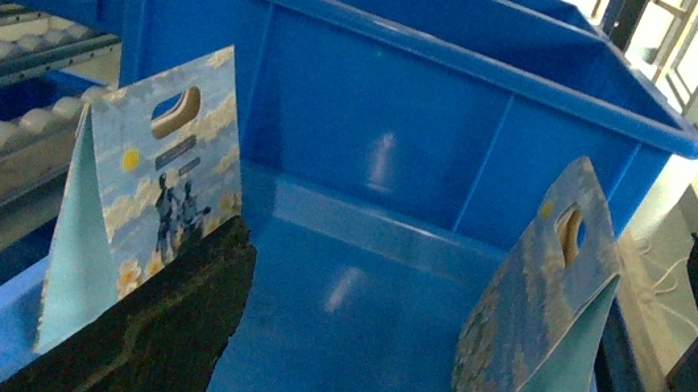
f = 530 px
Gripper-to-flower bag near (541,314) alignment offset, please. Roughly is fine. Right: 0.04 metres, down: 0.13 metres.
